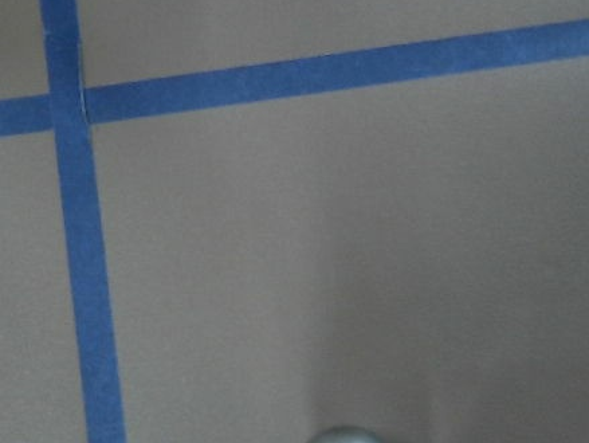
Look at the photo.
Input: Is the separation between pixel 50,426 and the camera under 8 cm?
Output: no
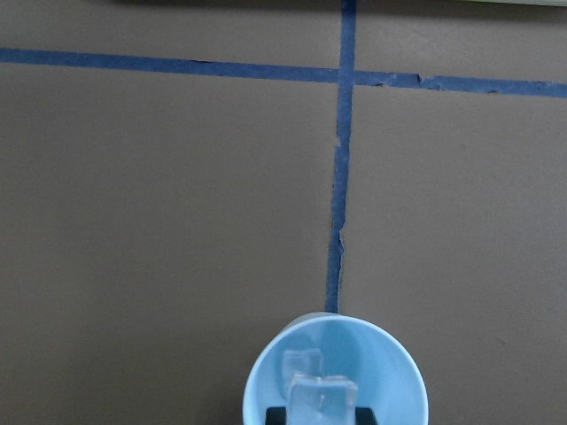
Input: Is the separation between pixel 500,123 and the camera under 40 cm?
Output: yes
